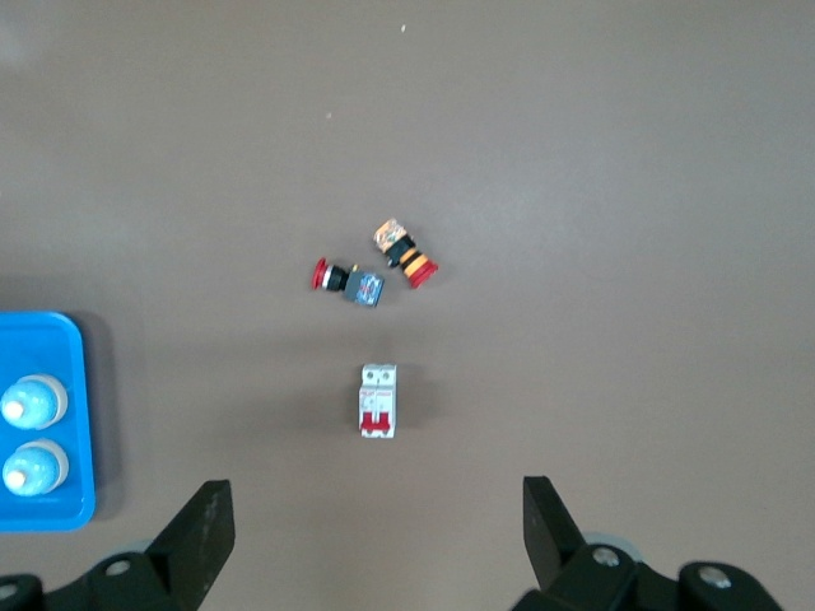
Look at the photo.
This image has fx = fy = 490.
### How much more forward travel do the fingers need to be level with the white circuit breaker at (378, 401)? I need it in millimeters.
352 millimeters along the approach axis.

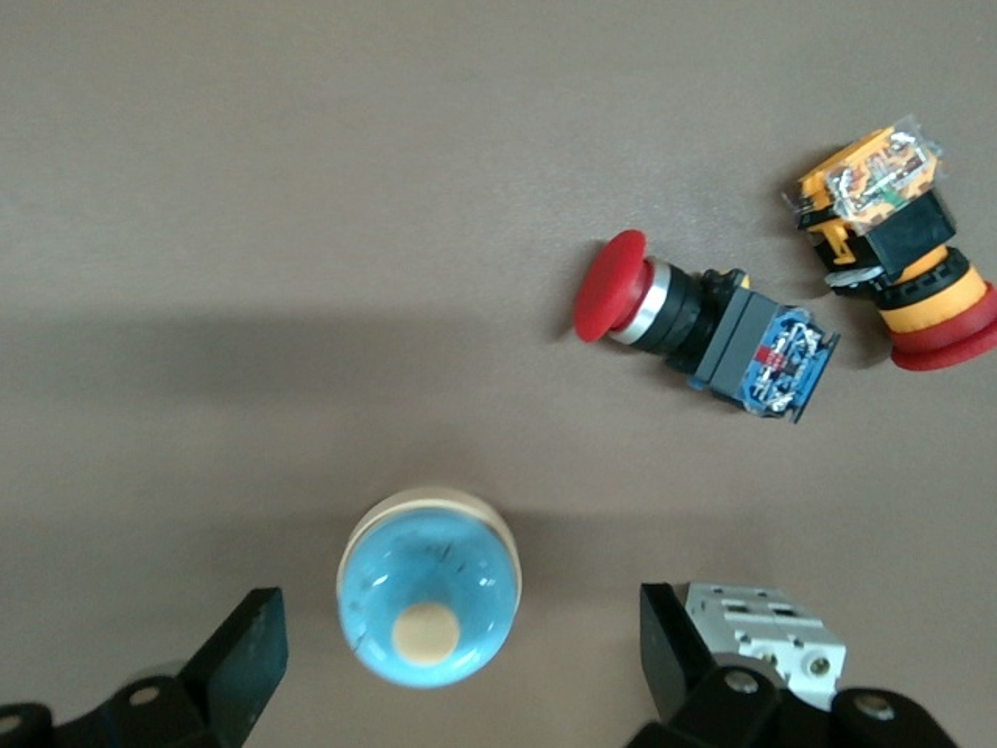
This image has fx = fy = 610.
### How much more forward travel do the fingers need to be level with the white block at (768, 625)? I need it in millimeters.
32 millimeters along the approach axis.

